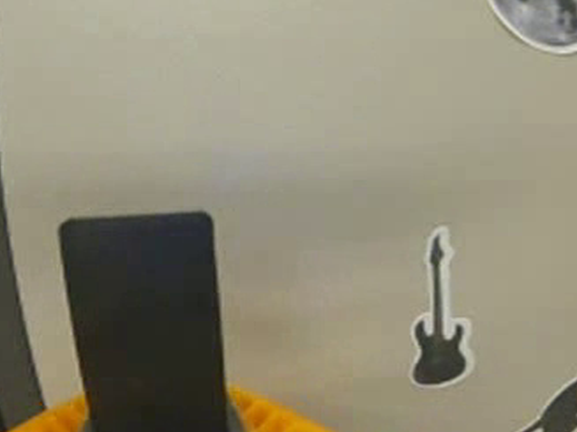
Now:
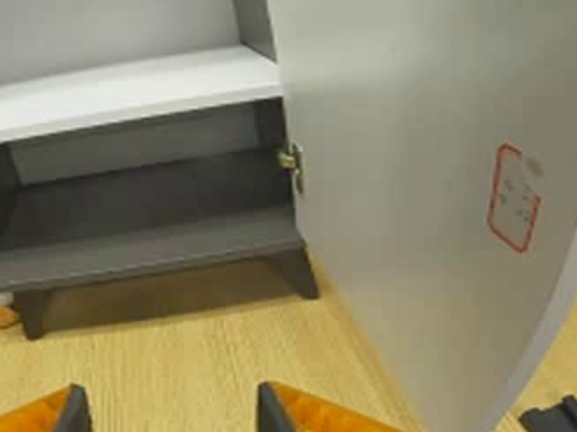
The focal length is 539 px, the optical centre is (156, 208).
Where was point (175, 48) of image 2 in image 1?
hidden
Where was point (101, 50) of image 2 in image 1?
hidden
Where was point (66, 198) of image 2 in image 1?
out of view
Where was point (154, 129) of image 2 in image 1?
out of view
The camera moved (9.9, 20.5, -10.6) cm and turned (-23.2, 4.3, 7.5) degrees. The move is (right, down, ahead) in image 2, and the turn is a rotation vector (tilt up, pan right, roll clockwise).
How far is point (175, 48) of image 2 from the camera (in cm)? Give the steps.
Same point in image 1: hidden, so can't triangulate
Depth by eye ≈ 83.1 cm
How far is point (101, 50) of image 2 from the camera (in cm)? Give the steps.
Same point in image 1: hidden, so can't triangulate
Depth by eye ≈ 81.8 cm
